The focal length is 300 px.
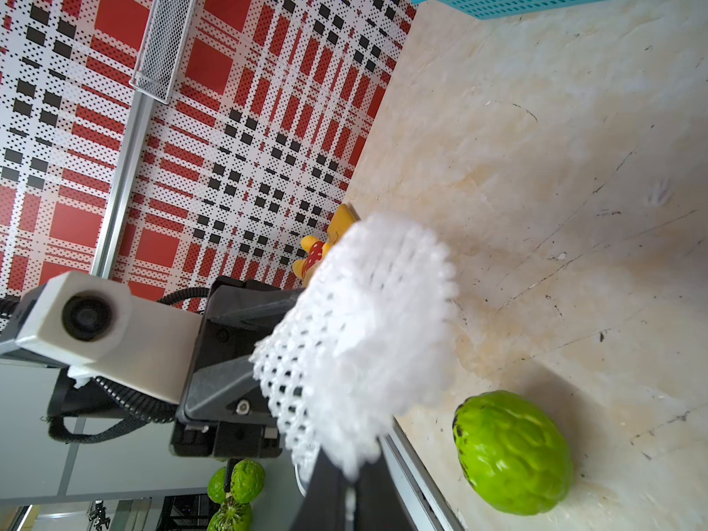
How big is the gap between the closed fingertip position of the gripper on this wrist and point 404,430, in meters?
0.32

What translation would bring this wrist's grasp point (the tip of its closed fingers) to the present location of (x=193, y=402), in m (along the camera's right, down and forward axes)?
(-0.080, 0.017, 0.057)

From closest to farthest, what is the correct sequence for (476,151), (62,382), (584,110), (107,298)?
(107,298) → (62,382) → (584,110) → (476,151)

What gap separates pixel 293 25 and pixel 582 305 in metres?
0.67

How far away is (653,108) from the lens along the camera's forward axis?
0.801 ft

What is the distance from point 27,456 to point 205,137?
0.82m

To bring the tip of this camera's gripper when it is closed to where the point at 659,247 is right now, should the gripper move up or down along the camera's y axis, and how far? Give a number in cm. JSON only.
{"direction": "up", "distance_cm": 6.1}

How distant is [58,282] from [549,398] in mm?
332

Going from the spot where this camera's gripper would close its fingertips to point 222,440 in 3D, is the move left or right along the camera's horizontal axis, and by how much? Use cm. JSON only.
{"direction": "left", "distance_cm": 7.2}

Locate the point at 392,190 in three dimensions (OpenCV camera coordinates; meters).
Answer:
(0.067, -0.123, 0.525)

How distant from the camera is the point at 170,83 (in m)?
0.51

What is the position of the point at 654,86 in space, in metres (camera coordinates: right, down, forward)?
(0.241, -0.134, 0.247)

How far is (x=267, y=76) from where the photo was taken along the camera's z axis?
1.984 ft

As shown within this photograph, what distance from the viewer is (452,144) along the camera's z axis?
1.412 ft

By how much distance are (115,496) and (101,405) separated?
957 millimetres

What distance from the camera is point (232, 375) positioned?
0.14 meters

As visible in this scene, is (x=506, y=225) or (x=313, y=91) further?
(x=313, y=91)

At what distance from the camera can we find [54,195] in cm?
52.0

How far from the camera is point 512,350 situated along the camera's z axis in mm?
287

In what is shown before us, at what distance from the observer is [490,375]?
0.977 feet

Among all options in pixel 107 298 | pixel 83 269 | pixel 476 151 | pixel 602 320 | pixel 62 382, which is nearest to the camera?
pixel 107 298

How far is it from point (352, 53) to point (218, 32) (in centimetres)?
28.1

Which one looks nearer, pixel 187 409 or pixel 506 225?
pixel 187 409

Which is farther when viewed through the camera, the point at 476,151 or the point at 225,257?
the point at 225,257

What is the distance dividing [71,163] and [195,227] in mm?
227

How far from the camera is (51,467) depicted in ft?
2.34

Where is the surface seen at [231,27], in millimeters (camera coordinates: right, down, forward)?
(-235, -424, 552)
